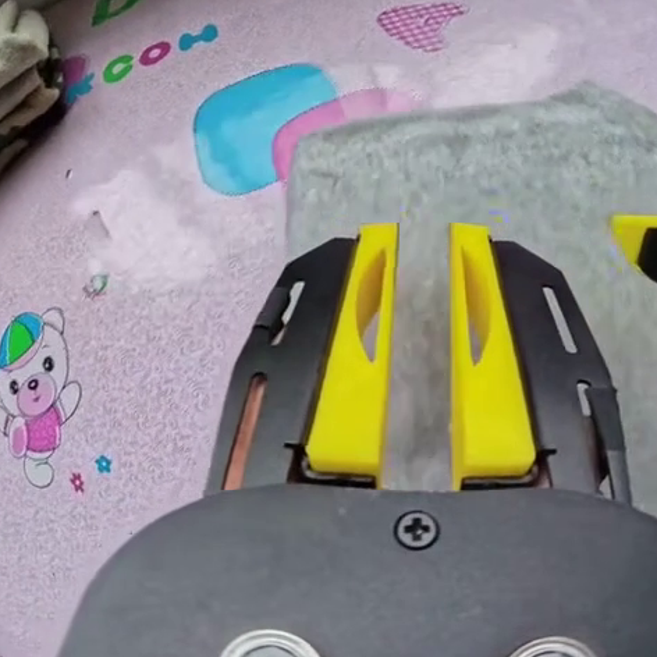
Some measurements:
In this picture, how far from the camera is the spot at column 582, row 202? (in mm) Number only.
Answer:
233
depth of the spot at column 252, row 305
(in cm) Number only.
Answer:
31.4
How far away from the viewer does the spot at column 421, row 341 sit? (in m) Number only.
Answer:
0.216
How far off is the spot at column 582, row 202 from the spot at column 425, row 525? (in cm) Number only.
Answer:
27.0
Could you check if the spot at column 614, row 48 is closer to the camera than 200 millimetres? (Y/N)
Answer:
N
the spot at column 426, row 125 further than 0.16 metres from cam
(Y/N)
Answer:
Y
